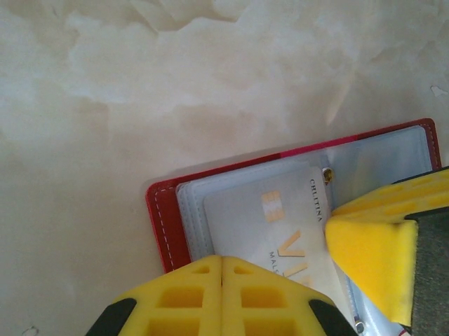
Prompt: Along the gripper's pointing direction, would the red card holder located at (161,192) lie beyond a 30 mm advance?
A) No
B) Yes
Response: A)

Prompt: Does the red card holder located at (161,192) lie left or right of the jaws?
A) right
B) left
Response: B)

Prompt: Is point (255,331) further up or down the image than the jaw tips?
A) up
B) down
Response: B)

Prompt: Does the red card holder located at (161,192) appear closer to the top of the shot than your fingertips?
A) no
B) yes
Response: B)

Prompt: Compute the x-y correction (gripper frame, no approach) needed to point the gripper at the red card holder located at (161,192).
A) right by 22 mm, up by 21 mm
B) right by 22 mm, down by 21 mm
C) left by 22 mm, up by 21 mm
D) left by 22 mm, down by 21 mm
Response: C)

